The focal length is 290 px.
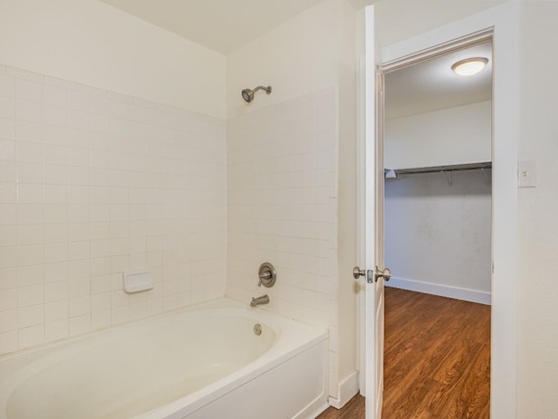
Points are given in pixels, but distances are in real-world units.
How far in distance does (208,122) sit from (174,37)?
23.3 inches

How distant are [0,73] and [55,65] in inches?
9.3

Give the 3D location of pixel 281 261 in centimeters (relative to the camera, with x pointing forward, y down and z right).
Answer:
(196, 35, 2)

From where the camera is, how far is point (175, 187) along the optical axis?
6.86 feet

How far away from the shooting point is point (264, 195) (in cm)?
207

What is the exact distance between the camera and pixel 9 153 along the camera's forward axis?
149 cm

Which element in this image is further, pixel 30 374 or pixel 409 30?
pixel 409 30

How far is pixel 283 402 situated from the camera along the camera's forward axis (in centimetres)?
146

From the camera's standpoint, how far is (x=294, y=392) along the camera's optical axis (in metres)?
1.52

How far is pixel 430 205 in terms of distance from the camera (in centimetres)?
382

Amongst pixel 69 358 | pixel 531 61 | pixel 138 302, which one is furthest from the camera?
pixel 138 302

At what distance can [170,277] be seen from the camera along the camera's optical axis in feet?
6.76

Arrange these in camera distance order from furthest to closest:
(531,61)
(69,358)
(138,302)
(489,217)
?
(489,217) > (138,302) > (69,358) > (531,61)

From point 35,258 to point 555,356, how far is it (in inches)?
97.3

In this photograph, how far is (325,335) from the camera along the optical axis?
1683 millimetres

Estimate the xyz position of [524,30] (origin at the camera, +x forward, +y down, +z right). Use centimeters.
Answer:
(125, -79, 109)

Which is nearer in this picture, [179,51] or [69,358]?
[69,358]

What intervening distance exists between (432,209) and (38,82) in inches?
158

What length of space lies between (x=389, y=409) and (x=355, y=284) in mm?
734

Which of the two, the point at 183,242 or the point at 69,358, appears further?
the point at 183,242

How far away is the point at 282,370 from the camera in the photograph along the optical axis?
4.76 ft

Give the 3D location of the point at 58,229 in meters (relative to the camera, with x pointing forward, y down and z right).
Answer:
(1.62, 0.11, -1.18)

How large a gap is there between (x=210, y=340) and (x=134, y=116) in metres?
1.55
